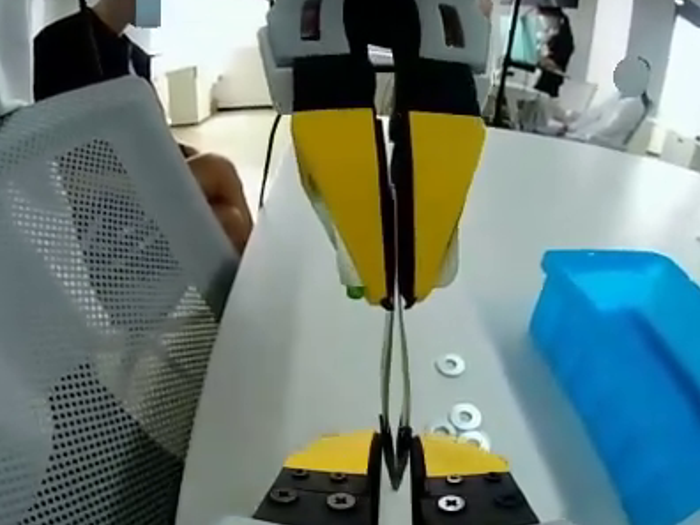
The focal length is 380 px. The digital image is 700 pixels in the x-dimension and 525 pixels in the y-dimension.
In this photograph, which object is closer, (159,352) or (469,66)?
(469,66)

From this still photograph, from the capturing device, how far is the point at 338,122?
0.085m

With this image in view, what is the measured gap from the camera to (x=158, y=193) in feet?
0.721

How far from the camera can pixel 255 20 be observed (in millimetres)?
3408

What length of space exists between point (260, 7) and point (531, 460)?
4425 mm

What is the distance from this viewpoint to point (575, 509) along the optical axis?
0.114 meters

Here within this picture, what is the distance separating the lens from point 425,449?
96mm

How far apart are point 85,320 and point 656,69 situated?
4.842 m

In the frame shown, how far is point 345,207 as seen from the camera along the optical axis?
82 millimetres

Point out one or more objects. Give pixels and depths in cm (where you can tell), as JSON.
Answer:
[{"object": "grey mesh chair", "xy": [27, 365]}, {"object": "container", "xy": [591, 365], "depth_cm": 14.9}, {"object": "tweezers", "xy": [393, 365]}]

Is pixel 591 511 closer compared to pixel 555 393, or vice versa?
pixel 591 511

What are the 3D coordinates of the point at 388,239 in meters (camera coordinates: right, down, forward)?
(0.008, -0.005, 0.083)

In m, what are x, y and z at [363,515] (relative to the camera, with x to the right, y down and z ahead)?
(0.001, 0.050, 0.063)

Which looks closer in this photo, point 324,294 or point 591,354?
point 591,354

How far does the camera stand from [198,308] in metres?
0.234

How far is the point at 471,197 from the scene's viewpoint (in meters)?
0.391

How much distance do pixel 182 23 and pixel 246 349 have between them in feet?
14.821

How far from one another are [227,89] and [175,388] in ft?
14.617
